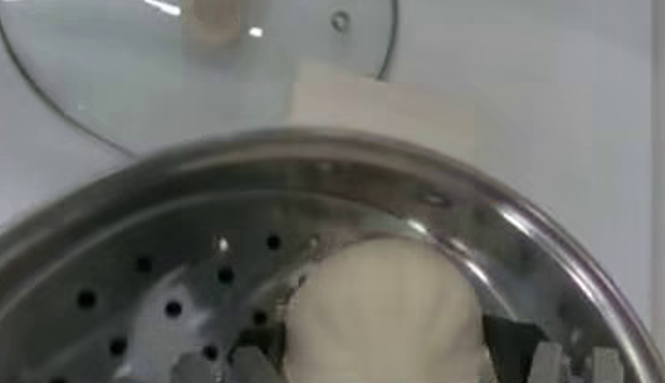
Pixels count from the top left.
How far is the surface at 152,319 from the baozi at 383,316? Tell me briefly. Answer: Estimated: 93 millimetres.
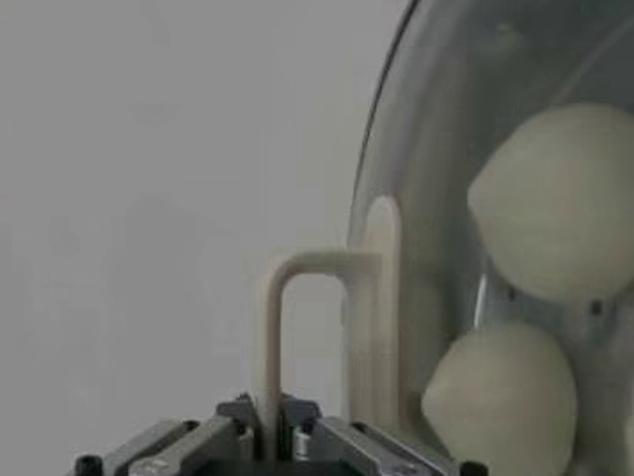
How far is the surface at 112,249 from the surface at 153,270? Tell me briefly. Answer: Estimated: 39 millimetres.
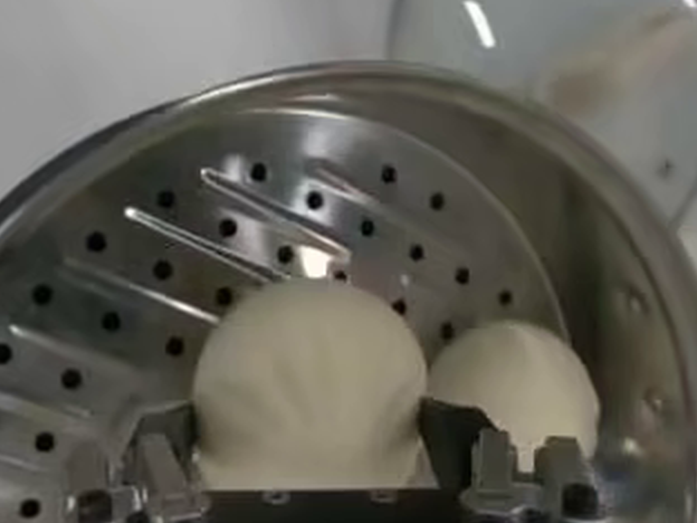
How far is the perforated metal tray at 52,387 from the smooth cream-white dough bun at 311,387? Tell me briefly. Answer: Estimated: 89 millimetres.
